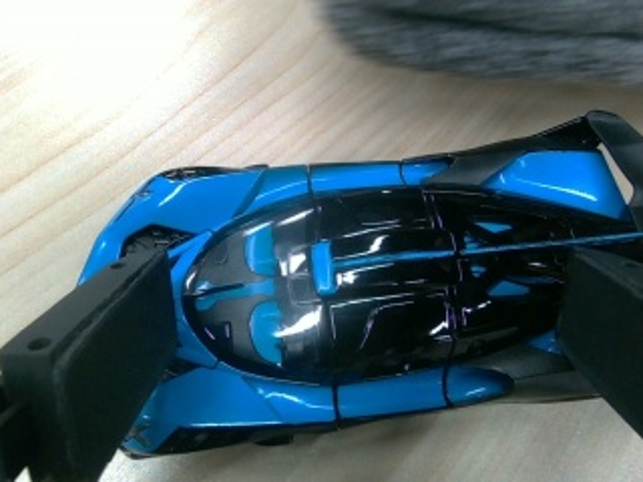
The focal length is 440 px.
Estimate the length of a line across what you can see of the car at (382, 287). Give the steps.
Physical size: about 6.3 cm
Opposite edges: (366, 161), (399, 414)
Size in pixels = sqrt((399 - 366)^2 + (414 - 161)^2) = 255 px
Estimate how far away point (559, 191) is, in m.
0.110
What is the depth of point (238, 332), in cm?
9.9
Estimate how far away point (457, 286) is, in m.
0.095
